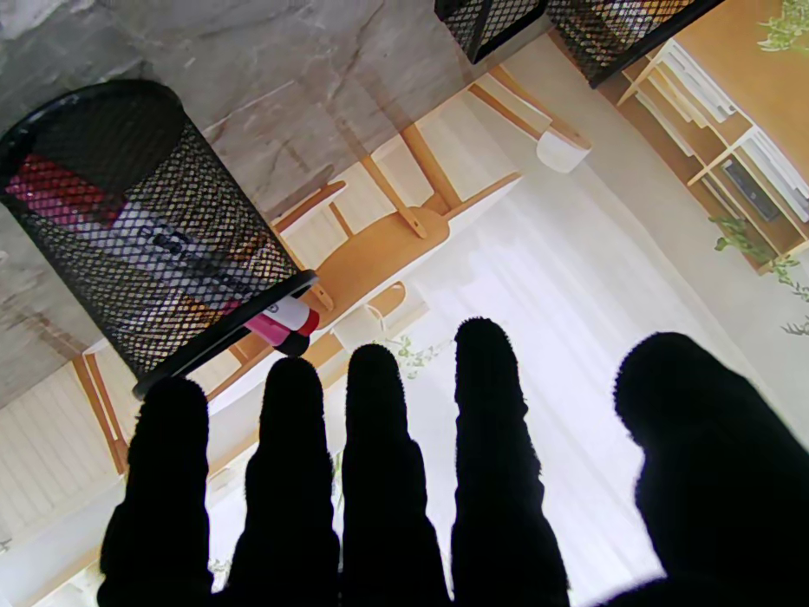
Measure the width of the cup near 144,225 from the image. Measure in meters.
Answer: Probably around 0.10 m.
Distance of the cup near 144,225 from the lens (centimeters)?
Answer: Somewhere near 18 cm.
